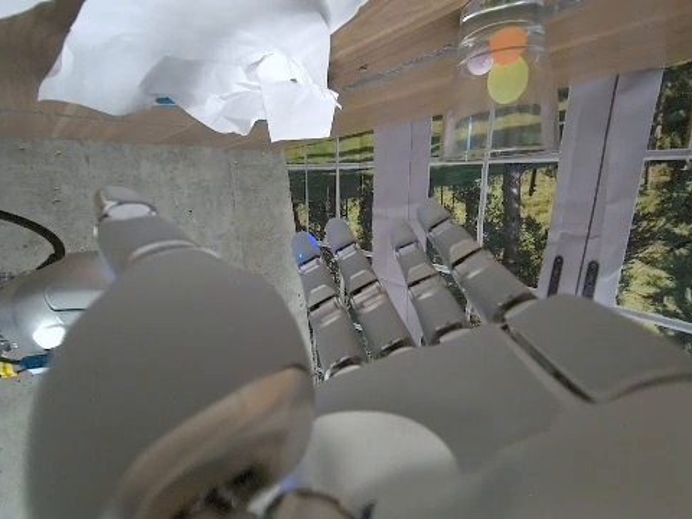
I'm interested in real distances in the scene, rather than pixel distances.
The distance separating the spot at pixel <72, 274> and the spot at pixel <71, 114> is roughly 39.0 centimetres.
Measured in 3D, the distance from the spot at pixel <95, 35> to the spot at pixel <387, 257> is 61.9 centimetres.
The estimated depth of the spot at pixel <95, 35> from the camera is 22.8 centimetres.
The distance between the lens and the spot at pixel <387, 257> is 76.9 centimetres.
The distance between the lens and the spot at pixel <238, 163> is 94.3 centimetres.
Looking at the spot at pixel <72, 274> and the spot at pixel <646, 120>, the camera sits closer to the spot at pixel <72, 274>.
